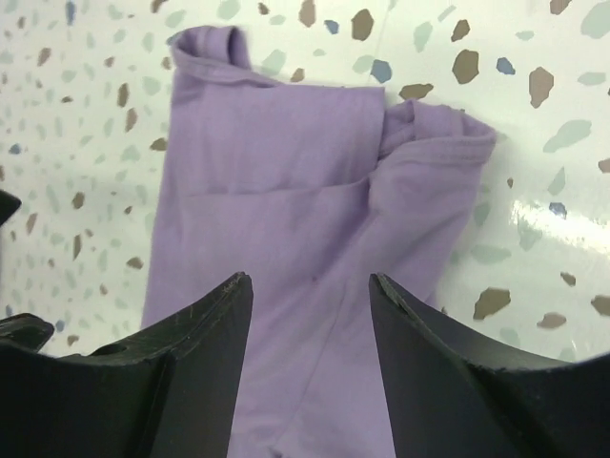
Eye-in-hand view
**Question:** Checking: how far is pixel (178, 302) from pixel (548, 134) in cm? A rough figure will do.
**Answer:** about 28 centimetres

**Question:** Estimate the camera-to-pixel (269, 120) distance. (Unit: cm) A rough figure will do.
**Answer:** about 26 centimetres

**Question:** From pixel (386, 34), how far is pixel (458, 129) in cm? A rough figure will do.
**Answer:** about 8 centimetres

